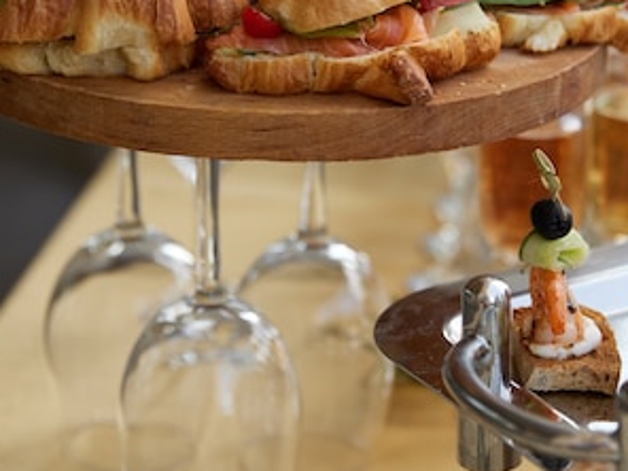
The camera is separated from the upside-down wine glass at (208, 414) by 1.563 meters.
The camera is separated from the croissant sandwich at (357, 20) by 1.364 meters.
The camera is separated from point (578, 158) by 1.697 meters.
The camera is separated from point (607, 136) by 1.702 meters.
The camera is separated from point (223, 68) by 1.351 meters.
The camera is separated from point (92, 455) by 1.624 meters.
